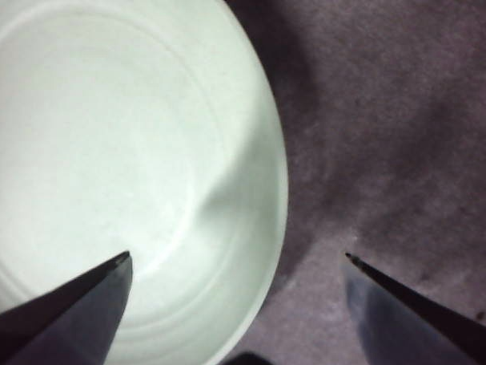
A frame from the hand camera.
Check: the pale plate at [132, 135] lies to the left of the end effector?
yes
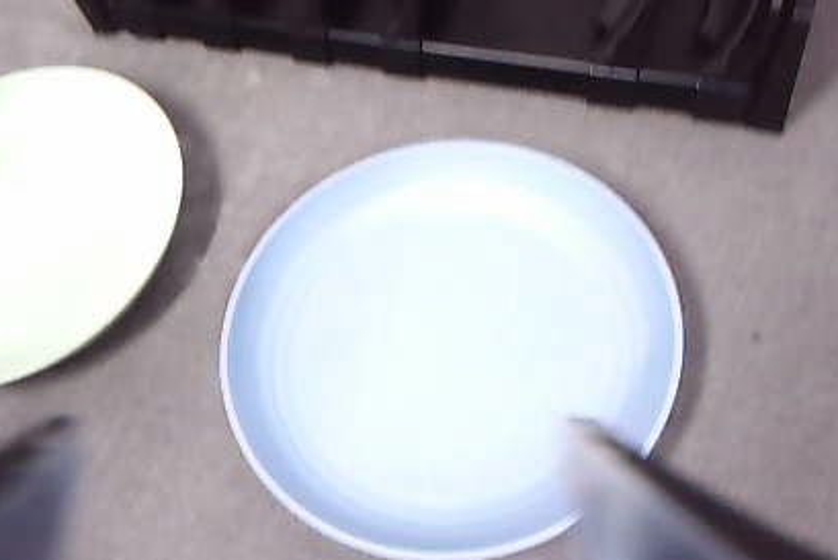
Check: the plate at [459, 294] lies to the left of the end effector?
no
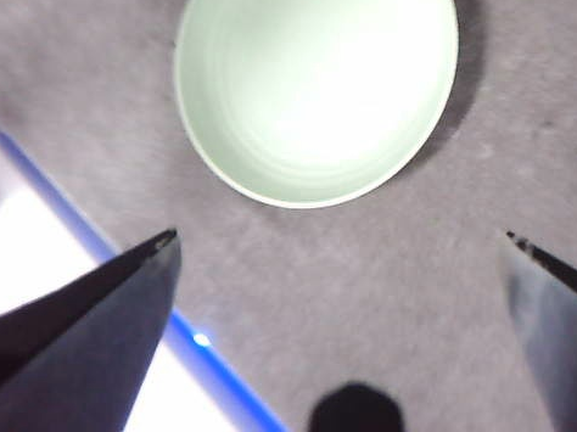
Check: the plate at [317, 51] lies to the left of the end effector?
yes
